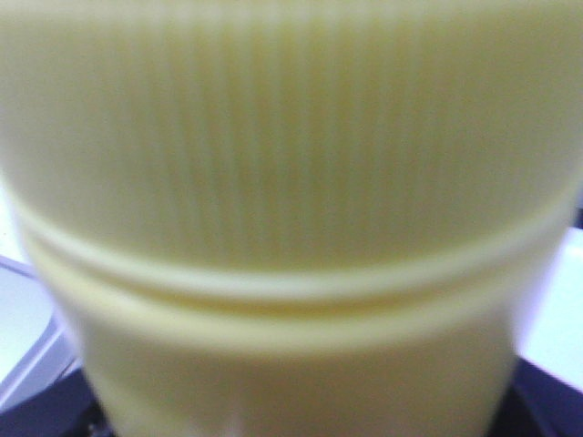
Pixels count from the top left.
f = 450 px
Q1. In this picture, how far from the camera is the surface at (432, 246)?
(A) 0.151 meters (B) 0.080 meters
A1. A

Q2. In this picture, how far from the camera is the surface at (219, 129)?
(A) 0.231 meters (B) 0.130 meters (C) 0.073 meters
A2. B

Q3. In this picture, how far from the camera is the surface at (77, 250)?
(A) 0.347 meters (B) 0.163 meters (C) 0.738 meters
A3. B

Q4. In this picture, how far from the camera is the surface at (400, 423)?
(A) 0.035 meters (B) 0.075 meters (C) 0.051 meters (D) 0.109 meters
A4. D

Q5. In this picture, how far from the camera is the surface at (191, 125)?
(A) 0.461 meters (B) 0.070 meters (C) 0.132 meters (D) 0.246 meters
A5. C

Q6. In this picture, how far from the camera is the surface at (115, 320)?
(A) 0.205 meters (B) 0.139 meters
A6. B

Q7. Between the surface at (77, 250) and the surface at (432, 246), what's the distance?
(A) 0.035 meters (B) 0.125 meters (C) 0.054 meters (D) 0.082 meters
A7. B

Q8. Please tell me the depth of the surface at (139, 243) as seen from the camera.
(A) 0.324 meters (B) 0.154 meters (C) 0.683 meters
A8. B

